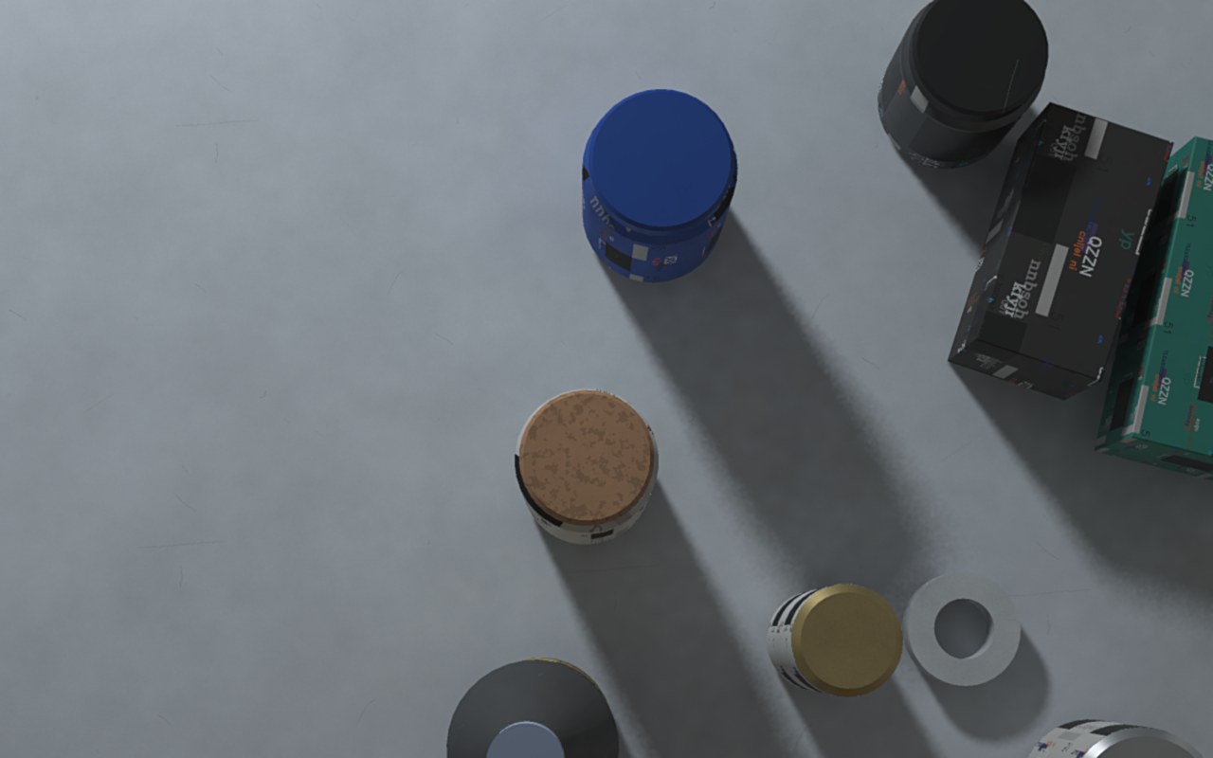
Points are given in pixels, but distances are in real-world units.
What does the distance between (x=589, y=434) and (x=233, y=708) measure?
0.884ft

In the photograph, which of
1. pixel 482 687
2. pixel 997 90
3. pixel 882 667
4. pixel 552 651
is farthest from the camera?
pixel 552 651

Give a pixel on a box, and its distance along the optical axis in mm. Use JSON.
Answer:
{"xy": [1060, 252], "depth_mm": 1009}

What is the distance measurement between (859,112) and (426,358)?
0.908ft

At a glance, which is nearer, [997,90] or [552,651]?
[997,90]

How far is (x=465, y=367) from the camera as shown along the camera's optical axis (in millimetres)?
1077

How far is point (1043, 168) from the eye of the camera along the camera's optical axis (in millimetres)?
1015

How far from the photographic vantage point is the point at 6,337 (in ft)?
3.53

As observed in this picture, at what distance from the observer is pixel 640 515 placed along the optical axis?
3.502ft

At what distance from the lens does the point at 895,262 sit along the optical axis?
1.09m

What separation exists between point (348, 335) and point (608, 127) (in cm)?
20.8

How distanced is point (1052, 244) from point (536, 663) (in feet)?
1.16

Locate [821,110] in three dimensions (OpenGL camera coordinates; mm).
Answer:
(120, 150, -1099)

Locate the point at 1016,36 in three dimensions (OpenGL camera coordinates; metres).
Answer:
(0.207, 0.173, -0.996)

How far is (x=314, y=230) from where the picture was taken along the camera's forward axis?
1.09m

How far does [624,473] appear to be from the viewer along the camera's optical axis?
93.2 centimetres

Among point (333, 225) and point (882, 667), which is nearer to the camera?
point (882, 667)

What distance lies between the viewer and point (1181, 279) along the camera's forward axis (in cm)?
101.3
